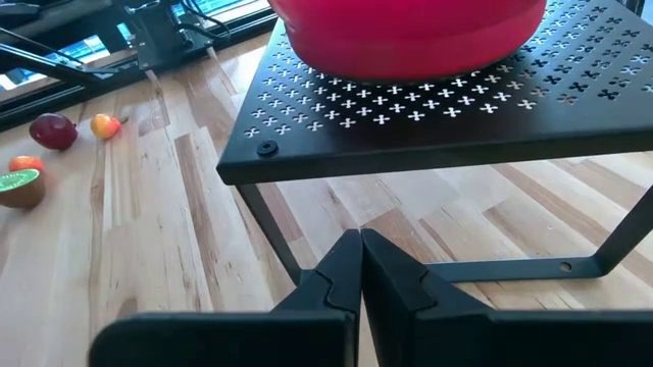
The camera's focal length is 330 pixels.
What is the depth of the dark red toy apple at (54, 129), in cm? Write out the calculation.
Real size ≈ 4.5 cm
Opposite edges: (41, 144), (66, 118)
Apparent size = √((66 − 41)² + (144 − 118)²) = 36 px
Depth = focal length × real size ÷ apparent size = 330 × 4.5 ÷ 36 = 41.2 cm
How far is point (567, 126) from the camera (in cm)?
13.1
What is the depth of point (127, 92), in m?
0.538
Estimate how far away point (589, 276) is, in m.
0.218
